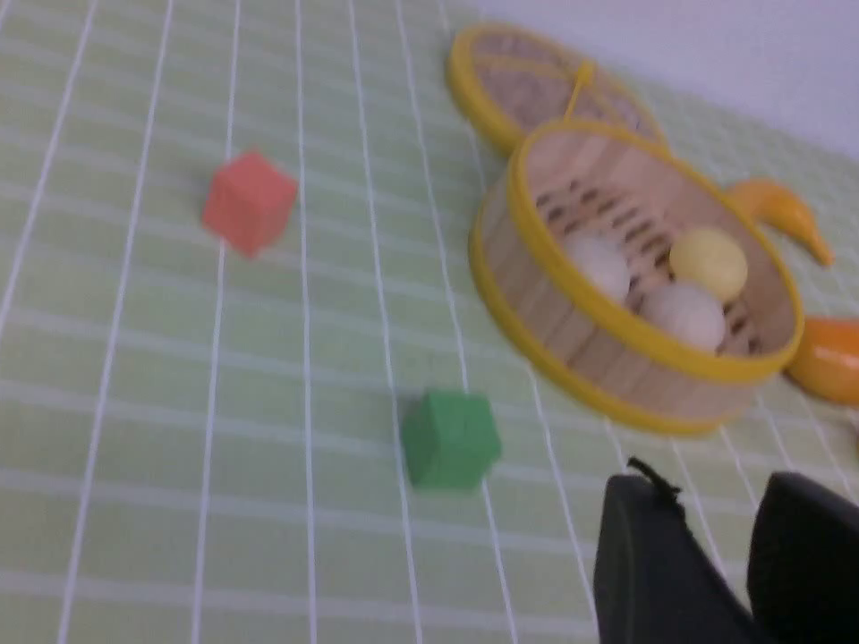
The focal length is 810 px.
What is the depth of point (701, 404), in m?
0.485
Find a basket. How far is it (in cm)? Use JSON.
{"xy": [592, 180], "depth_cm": 62.0}
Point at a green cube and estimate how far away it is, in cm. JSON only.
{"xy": [449, 436], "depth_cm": 39.6}
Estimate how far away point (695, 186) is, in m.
0.613
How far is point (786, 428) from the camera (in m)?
0.581
